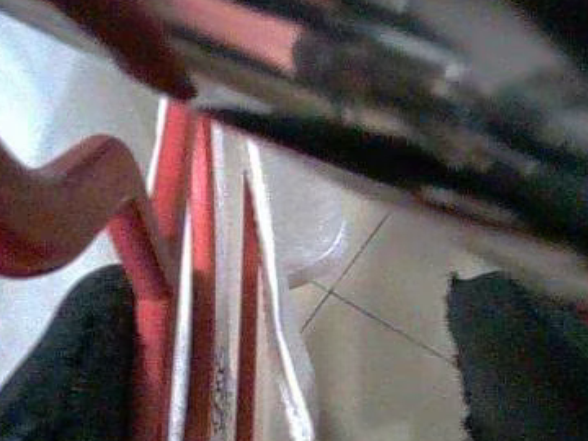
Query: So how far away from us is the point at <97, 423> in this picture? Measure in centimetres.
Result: 6.8 cm
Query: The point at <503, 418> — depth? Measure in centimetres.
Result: 7.6 cm
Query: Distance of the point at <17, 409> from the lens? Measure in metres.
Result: 0.066 m
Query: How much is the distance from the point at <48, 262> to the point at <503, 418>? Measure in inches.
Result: 2.1 in
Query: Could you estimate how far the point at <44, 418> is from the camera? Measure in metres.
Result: 0.065 m
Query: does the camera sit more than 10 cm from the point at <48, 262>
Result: no
